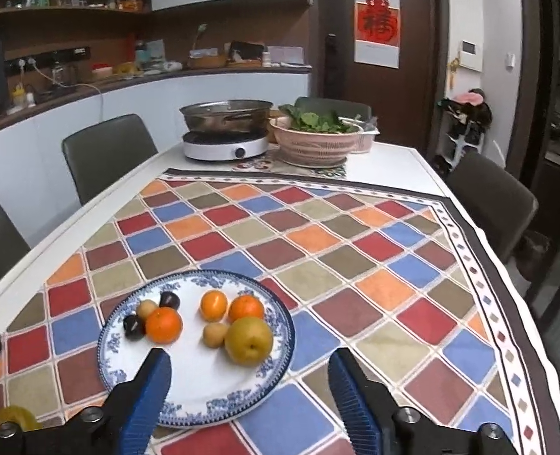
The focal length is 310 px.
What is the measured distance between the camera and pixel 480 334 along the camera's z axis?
0.329m

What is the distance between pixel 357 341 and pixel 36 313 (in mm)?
425

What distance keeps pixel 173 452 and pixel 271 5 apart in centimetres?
227.2

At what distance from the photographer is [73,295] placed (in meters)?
0.362

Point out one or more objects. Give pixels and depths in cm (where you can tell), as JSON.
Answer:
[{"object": "green-yellow apple", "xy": [15, 419]}, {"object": "blue-and-white plate", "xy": [195, 392], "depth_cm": 25.5}, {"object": "hotpot cooker", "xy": [225, 134], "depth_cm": 79.4}, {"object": "yellow pear", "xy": [249, 340], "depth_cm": 27.0}]

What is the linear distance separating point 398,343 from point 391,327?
0.025m

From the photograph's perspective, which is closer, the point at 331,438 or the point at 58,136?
the point at 331,438

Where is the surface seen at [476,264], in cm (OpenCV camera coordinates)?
(34.5, 5.1, 46.3)

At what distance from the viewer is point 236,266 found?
433 millimetres

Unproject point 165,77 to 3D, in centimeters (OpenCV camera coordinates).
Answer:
(-69.7, -99.3, 174.5)

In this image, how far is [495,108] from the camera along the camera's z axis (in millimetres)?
1578

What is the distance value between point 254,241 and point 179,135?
1.767 m

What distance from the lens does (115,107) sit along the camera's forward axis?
1.310m

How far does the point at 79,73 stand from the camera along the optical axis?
1.324 metres

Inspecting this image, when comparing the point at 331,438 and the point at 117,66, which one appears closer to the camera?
the point at 331,438

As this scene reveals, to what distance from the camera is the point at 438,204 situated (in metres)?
0.664

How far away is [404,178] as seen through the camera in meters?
0.790

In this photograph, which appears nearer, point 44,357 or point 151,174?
point 44,357
